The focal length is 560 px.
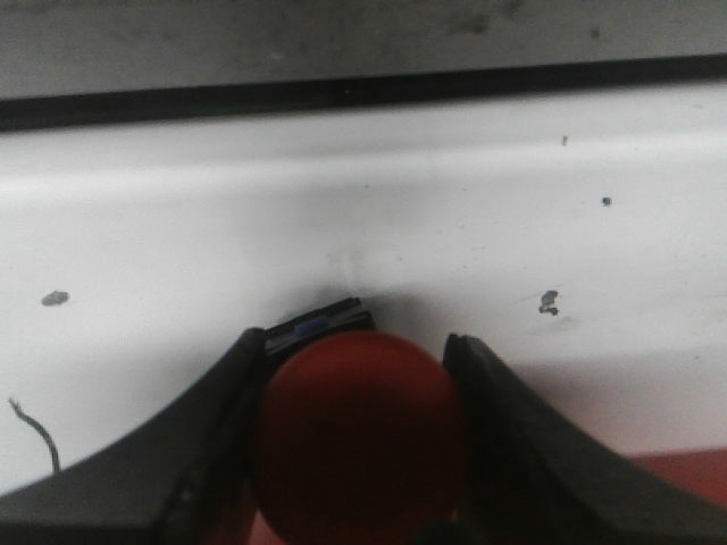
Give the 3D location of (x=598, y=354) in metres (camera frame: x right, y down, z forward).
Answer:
(0.070, 0.032, 0.169)

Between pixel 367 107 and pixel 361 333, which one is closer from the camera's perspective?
pixel 361 333

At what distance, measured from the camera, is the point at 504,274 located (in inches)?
6.72

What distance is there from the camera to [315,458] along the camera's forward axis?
0.094m

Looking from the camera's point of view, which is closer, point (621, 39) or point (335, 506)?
point (335, 506)

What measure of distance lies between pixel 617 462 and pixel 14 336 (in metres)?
0.164

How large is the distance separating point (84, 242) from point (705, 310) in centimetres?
18.8

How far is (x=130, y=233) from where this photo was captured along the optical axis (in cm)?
16.7

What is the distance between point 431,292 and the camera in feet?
0.557

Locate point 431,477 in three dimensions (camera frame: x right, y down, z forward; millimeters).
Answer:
(11, 39, 94)

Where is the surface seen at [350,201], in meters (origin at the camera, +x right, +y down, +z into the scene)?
(-0.004, -0.014, 0.169)

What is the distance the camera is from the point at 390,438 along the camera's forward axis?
0.311ft

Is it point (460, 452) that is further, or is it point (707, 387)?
point (707, 387)

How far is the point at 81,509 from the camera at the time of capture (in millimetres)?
61

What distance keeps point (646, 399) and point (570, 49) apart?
105 millimetres

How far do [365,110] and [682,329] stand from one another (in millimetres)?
117

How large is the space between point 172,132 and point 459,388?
11.4 cm

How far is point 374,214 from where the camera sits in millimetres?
169

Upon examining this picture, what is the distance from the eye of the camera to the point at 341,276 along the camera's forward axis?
16.9cm

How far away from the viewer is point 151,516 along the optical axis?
0.196ft
